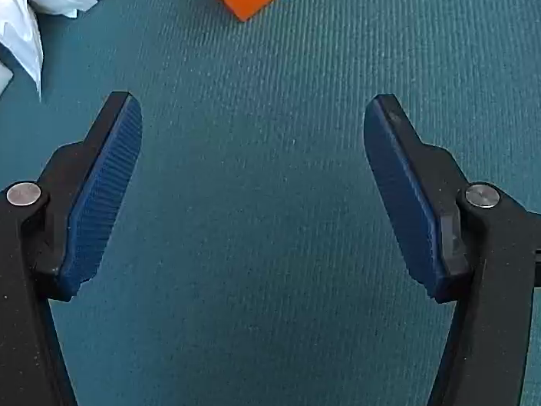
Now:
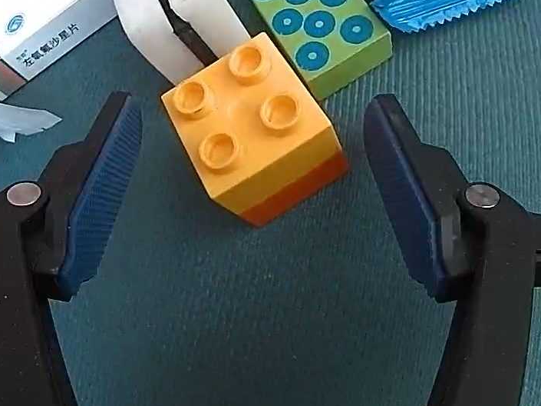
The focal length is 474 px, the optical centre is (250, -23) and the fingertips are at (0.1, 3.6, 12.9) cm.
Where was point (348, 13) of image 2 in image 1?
out of view
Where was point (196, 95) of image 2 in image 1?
out of view
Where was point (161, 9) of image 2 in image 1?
out of view
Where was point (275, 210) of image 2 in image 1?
[251, 5]
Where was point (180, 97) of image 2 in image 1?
out of view
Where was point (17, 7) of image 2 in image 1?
out of view
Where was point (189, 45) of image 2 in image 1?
out of view
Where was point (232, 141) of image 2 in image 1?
out of view
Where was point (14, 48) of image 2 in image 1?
out of view
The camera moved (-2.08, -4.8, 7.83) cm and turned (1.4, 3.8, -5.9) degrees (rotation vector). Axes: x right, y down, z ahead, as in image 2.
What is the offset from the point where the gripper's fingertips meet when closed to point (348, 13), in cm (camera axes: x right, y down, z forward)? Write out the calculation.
Match in image 1: out of view, so can't triangulate
Depth ≈ 14.1 cm
Right of the camera = (x - centre x) × depth / focal length = (348 - 250) × 14.1 / 474 = 2.9 cm
Down from the camera = (y - centre y) × depth / focal length = (13 - (-23)) × 14.1 / 474 = 1.1 cm
From the fingertips = (right, down, depth) - fingertips = (2.9, 1.1, 14.1) - (0.1, 3.6, 12.9) = (2.8, -2.5, 1.2) cm
Between the fingers? no
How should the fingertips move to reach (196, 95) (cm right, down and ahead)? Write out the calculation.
Match in image 1: out of view, so can't triangulate
Depth ≈ 11.0 cm
Right of the camera = (x - centre x) × depth / focal length = (196 - 250) × 11.0 / 474 = -1.3 cm
Down from the camera = (y - centre y) × depth / focal length = (95 - (-23)) × 11.0 / 474 = 2.7 cm
From the fingertips = (right, down, depth) - fingertips = (-1.3, 2.7, 11.0) - (0.1, 3.6, 12.9) = (-1.4, -0.9, -1.9) cm
Between the fingers? maybe
